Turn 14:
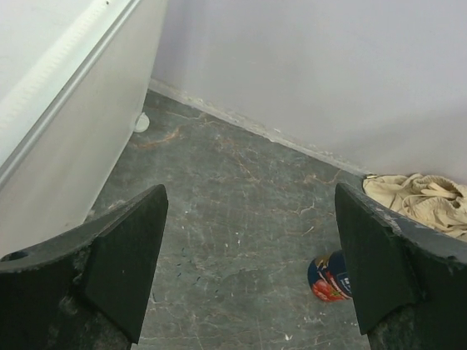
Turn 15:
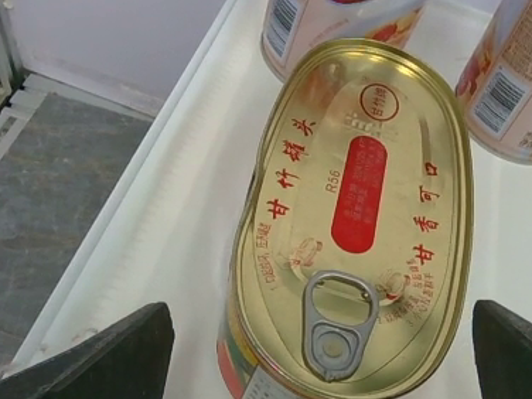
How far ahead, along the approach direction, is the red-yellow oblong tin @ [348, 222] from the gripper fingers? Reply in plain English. To be level with the red-yellow oblong tin @ [348, 222], the gripper must still advance 1.3 inches.
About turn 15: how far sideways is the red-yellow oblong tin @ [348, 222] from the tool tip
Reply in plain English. The TCP must translate sideways to align with the red-yellow oblong tin @ [348, 222], by 0.3 inches right.
